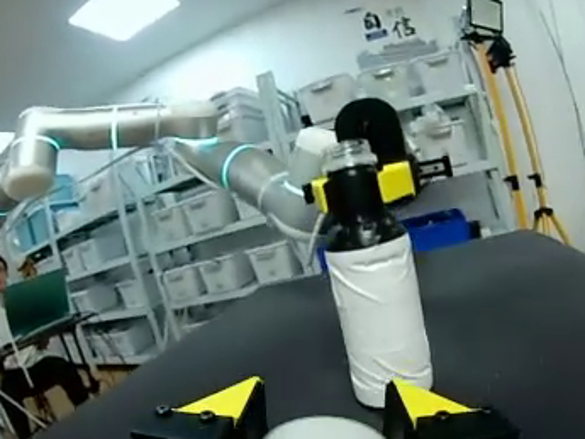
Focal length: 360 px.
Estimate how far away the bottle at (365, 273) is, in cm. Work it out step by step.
Physical size ~ 5.7 cm
Opposite edges: (331, 280), (413, 264)
Apparent size = sqrt((413 - 331)**2 + (280 - 264)**2) = 84 px
Distance from the camera = focal length * physical size / apparent size = 360 * 5.7 / 84 = 24.4 cm
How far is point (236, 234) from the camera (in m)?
2.60
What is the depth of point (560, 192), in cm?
205.1
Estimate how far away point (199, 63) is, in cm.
257.5
